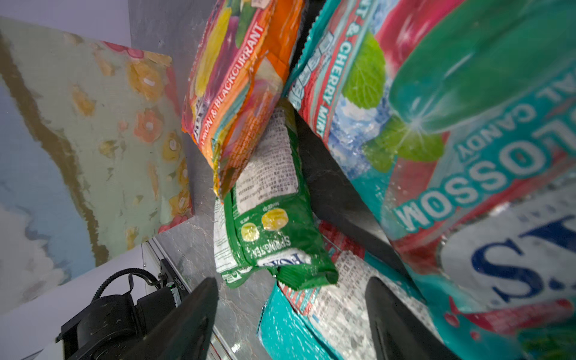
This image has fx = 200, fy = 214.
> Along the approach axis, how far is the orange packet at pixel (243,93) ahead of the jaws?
Roughly 4.3 centimeters ahead of the tips.
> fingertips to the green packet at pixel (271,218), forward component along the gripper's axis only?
3.0 centimeters from the fingertips.
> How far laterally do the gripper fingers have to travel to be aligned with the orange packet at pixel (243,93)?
Around 2.4 centimeters left.
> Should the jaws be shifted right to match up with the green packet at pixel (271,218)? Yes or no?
no
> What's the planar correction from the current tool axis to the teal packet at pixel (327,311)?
Shift 2.1 centimeters right and 2.9 centimeters down.
